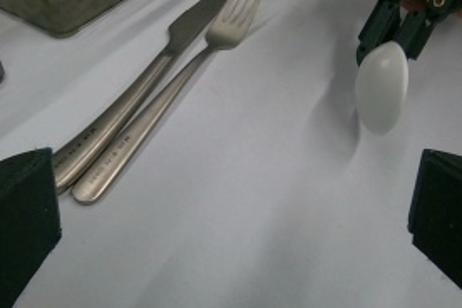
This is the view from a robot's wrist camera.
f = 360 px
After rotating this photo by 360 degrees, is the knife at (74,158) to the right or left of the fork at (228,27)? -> Left
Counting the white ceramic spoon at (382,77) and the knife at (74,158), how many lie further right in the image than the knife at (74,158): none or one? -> One
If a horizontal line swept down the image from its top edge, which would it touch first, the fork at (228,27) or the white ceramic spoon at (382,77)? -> The fork
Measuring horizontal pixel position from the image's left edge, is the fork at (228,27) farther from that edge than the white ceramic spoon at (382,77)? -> No
